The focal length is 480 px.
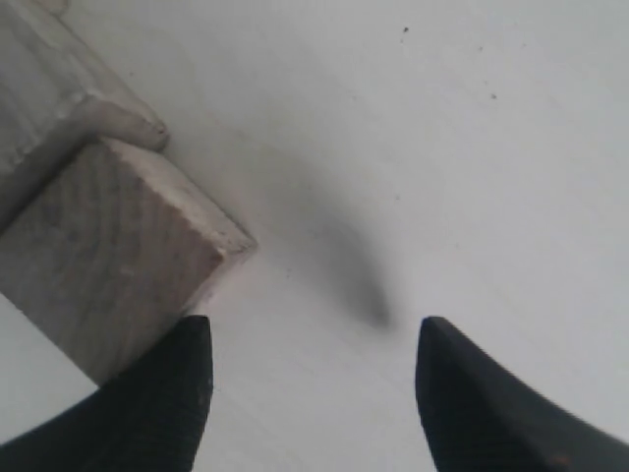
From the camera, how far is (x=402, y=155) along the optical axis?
144 millimetres

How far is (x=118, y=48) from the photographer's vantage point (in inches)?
5.84

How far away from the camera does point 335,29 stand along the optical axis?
0.15 metres

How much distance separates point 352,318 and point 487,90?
78 mm

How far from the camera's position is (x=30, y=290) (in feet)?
0.33

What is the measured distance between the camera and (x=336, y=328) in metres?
0.14

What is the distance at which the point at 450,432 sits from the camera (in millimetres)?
97

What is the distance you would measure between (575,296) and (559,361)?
0.76 inches

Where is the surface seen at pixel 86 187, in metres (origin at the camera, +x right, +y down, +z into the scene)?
(-0.046, -0.006, 0.100)

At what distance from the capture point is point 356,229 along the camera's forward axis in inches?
5.69

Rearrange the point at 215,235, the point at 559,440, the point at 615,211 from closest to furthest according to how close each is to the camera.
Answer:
the point at 559,440, the point at 215,235, the point at 615,211

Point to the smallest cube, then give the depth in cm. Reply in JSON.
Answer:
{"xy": [108, 256], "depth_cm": 10.0}

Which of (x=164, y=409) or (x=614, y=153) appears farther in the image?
(x=614, y=153)

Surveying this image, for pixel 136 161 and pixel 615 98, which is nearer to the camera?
pixel 136 161

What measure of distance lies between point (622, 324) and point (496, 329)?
36 millimetres

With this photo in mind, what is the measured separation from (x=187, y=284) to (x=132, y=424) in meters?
0.03

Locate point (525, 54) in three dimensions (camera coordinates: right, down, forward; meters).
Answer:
(0.062, -0.048, 0.143)

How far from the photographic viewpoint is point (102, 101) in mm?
103
